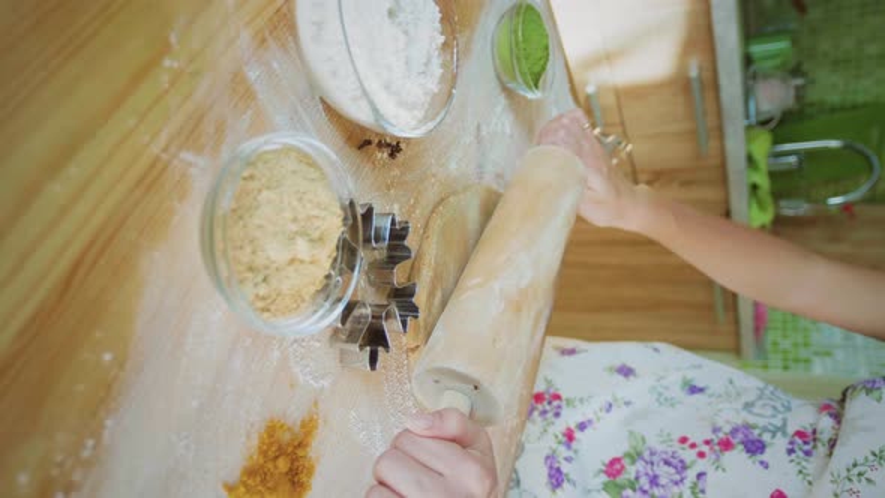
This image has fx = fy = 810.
<question>Which one is more in the foreground, the wooden rolling pin at (503,296) or the glass bowl at (221,245)?</question>
<answer>the glass bowl</answer>
<question>Let's figure out how wide the wooden rolling pin at (503,296) is. (Unit: mm) Roughly is fine.</question>
<answer>roughly 80 mm</answer>
<question>In this image, is the glass bowl at (221,245) narrower than 70 mm?</question>
<answer>nope</answer>
<question>In the actual world, the green towel at (759,177) is how far from the wooden rolling pin at (503,296), in mm? Roughly is fine.</question>
<answer>roughly 1019 mm</answer>
<question>Depth reading at the green towel, in mm? Roughly is fine.</question>
<answer>roughly 1513 mm</answer>
